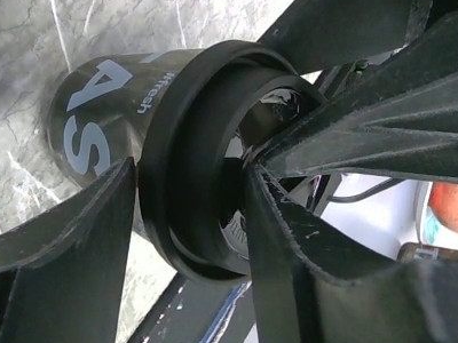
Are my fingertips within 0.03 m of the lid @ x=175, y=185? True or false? True
